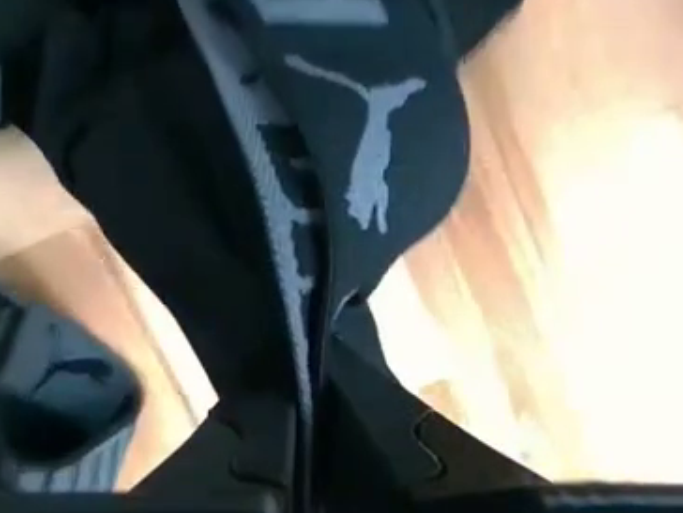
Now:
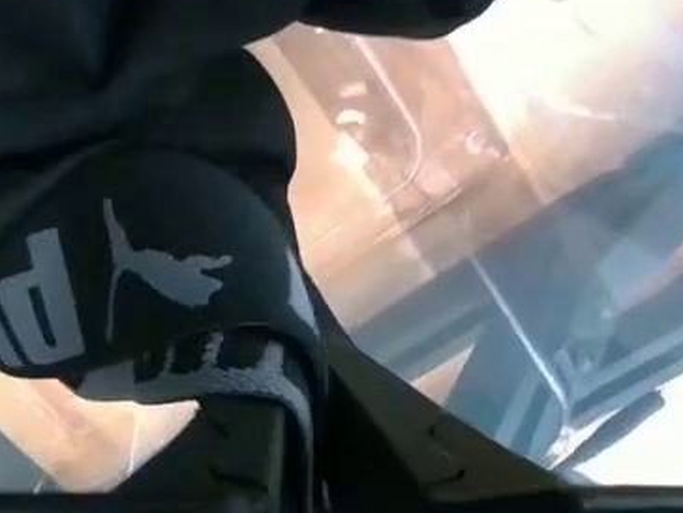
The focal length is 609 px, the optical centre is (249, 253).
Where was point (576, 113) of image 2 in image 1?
out of view
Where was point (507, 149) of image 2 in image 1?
out of view
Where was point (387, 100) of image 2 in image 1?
out of view
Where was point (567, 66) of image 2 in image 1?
out of view
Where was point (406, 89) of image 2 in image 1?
out of view
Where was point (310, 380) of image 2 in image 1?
on the gripper
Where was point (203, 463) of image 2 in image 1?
on the gripper
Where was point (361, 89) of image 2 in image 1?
out of view
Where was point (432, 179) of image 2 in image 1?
out of view
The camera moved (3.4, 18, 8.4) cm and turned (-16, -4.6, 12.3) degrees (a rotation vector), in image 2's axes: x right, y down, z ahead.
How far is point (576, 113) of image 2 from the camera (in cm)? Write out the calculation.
In image 1: out of view, so can't triangulate
Depth by eye ~ 20.1 cm
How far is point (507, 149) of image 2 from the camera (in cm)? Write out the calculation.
In image 1: out of view, so can't triangulate
Depth by eye ~ 20.7 cm
